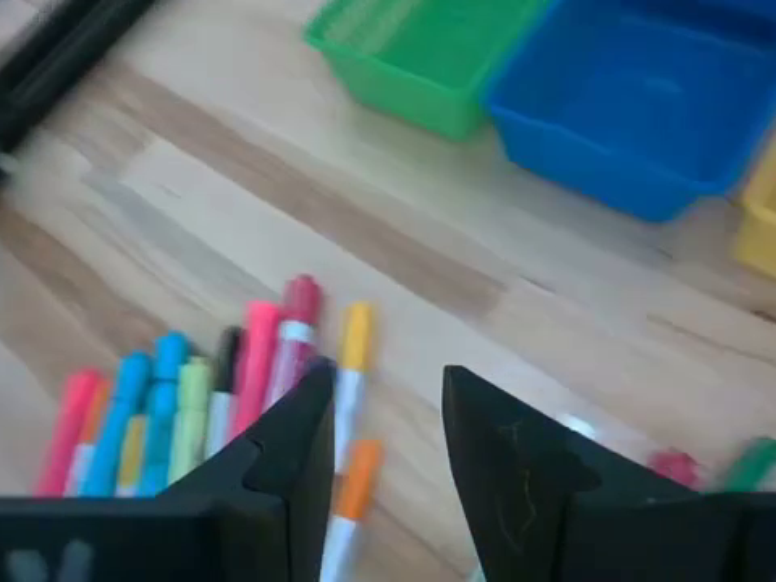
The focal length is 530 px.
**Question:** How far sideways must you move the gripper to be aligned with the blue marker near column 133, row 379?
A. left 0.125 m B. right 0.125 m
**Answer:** A

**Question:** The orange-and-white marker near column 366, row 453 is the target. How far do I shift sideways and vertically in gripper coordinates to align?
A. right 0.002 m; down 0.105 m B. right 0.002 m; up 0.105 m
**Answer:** A

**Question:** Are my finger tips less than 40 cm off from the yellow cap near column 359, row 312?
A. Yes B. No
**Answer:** A

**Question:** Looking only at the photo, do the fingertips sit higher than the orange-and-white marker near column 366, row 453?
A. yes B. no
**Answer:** A

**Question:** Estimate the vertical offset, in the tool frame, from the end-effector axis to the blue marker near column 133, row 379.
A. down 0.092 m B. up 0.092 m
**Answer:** A

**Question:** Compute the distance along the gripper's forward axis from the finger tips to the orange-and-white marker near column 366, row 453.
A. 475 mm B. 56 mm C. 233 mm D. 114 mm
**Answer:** D

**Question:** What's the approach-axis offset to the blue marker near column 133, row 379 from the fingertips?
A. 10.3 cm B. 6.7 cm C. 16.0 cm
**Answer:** C

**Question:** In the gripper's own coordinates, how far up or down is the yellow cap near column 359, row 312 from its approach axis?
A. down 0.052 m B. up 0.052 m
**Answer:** A

